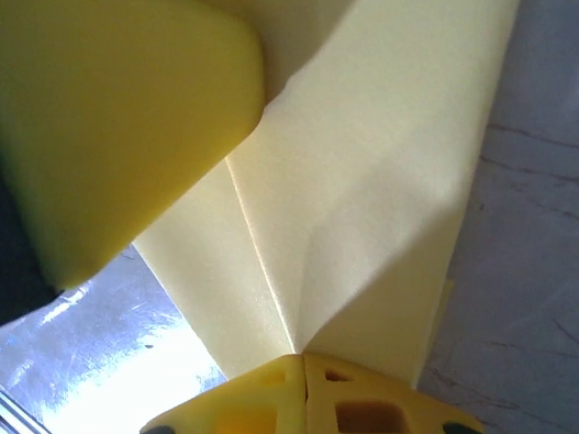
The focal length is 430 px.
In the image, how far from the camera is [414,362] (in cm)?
7.4

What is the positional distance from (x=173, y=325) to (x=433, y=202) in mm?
81

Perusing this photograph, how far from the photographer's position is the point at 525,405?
2.65 inches

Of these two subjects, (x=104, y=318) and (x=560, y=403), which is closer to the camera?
(x=560, y=403)

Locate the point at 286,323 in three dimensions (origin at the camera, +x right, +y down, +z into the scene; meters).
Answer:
(-0.001, 0.022, 0.087)

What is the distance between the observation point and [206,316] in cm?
10.4

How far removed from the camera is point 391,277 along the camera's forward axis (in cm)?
6.9

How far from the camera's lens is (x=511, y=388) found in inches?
2.64

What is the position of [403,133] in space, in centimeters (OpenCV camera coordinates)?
(1.5, -1.1, 5.8)

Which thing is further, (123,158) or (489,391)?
(489,391)

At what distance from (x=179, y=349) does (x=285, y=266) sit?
5.5cm

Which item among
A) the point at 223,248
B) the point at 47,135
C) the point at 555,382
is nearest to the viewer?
the point at 47,135

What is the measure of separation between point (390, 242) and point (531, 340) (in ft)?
0.081

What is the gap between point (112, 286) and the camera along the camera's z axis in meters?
0.123

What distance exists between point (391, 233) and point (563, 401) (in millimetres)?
36

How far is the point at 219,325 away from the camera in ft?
0.336

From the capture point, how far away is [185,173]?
5.4 centimetres

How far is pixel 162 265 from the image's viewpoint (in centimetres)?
10.5

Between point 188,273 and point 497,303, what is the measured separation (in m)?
0.066

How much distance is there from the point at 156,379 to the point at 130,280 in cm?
3.8

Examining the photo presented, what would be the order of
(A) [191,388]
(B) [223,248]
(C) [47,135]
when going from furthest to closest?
(A) [191,388], (B) [223,248], (C) [47,135]

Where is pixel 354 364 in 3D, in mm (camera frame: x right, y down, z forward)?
(12, 28, 81)

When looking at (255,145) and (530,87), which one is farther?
(255,145)
